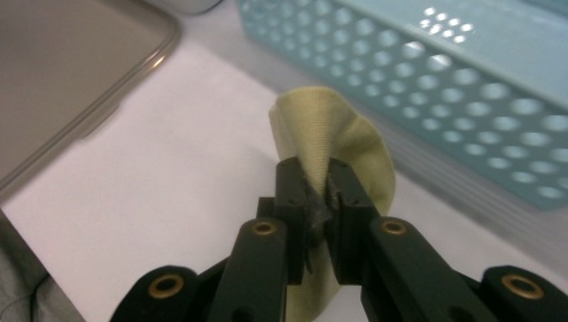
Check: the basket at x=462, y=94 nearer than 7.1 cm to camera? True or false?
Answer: False
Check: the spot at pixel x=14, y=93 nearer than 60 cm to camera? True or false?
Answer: True
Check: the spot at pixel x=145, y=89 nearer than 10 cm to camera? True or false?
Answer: False
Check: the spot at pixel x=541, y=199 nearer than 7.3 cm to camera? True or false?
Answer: False
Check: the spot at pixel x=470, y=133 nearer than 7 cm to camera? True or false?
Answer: False
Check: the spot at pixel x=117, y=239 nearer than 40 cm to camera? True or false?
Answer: True
